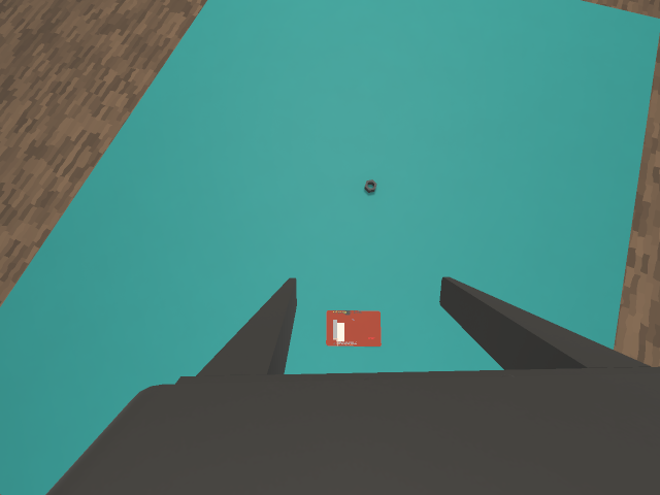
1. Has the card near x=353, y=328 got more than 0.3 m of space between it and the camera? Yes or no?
yes
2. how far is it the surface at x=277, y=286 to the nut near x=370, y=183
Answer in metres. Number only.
0.243
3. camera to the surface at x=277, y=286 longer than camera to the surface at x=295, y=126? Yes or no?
no
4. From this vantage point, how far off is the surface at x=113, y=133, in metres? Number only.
1.435
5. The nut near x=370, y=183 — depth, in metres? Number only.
0.474
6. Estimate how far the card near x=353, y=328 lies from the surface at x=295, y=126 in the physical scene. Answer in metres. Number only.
0.390
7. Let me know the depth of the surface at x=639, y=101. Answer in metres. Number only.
0.503
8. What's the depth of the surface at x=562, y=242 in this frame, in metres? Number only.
0.442
